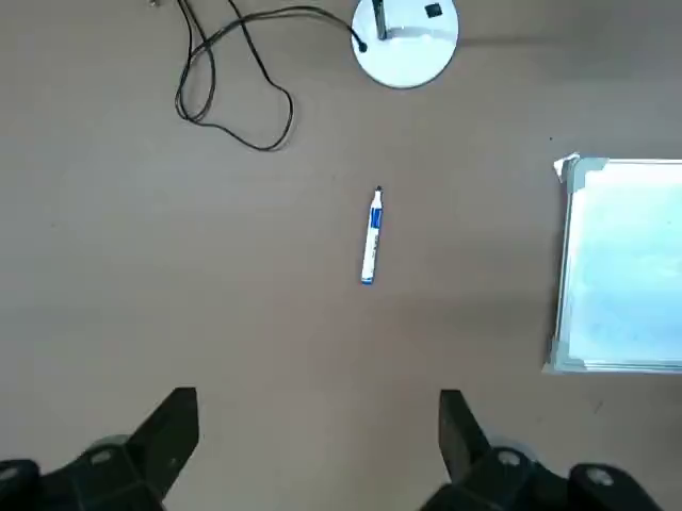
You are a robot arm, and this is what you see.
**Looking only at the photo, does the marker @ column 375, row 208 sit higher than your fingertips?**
yes

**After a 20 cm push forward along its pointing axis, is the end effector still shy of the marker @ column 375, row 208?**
yes

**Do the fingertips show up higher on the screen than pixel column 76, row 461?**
yes

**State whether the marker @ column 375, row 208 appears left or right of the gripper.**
right

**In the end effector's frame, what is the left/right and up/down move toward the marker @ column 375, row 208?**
4.6 cm right, 7.1 cm up

